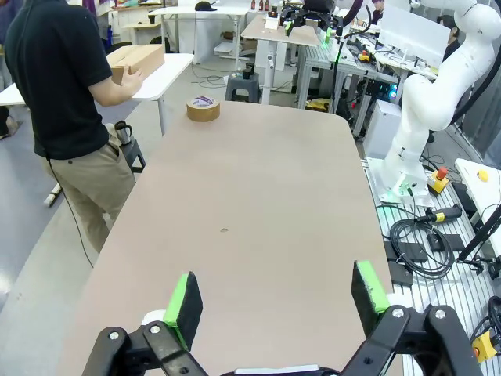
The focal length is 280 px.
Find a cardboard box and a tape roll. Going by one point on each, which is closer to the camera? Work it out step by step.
Cardboard box: pixel (146, 58), depth: about 113.6 cm
Tape roll: pixel (202, 109), depth: about 86.4 cm
Compare the depths: 86.4 < 113.6
Answer: tape roll
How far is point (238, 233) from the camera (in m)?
0.588
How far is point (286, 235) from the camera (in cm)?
59.0
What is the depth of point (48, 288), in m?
1.280
